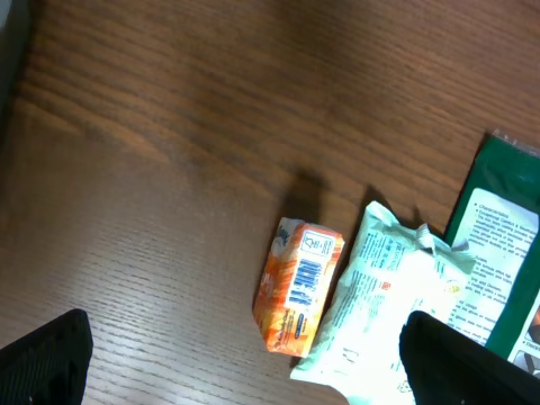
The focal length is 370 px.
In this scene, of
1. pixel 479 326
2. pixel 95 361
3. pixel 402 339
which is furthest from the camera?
pixel 479 326

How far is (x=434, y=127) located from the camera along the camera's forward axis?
274 mm

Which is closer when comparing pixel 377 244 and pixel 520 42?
pixel 377 244

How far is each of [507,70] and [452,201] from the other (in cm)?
10.8

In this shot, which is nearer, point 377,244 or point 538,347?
point 377,244

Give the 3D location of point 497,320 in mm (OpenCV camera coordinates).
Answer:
(161, 83, 269)

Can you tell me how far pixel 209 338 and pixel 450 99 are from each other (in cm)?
24.4

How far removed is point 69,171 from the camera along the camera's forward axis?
9.09 inches

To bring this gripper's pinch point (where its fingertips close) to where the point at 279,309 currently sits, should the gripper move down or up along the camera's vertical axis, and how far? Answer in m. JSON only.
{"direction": "down", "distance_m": 0.027}

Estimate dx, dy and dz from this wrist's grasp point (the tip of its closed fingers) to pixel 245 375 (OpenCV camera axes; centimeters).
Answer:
(-0.9, 8.7, 16.0)

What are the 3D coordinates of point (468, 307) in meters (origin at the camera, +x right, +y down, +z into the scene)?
(0.139, 0.074, 0.266)

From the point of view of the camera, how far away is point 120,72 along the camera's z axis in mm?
235

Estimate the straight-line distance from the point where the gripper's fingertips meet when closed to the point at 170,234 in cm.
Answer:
16.0

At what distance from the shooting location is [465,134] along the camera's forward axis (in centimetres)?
27.9

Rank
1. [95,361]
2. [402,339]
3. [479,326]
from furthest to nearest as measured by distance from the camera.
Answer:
[479,326] → [95,361] → [402,339]

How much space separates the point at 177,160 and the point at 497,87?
0.794 ft

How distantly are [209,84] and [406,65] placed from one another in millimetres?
143

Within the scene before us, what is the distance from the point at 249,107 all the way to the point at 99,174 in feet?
0.362

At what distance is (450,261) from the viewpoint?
0.815ft

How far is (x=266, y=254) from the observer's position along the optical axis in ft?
0.836

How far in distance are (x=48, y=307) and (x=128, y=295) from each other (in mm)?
53

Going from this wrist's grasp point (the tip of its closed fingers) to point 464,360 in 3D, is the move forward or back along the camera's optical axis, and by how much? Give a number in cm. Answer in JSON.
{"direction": "back", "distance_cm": 2.3}

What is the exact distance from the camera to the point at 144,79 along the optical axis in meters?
0.238

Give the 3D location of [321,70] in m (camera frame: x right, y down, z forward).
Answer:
(0.035, -0.093, 0.259)

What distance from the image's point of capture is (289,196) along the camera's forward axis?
10.11 inches

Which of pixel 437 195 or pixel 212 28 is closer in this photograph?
pixel 212 28

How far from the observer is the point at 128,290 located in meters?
0.240
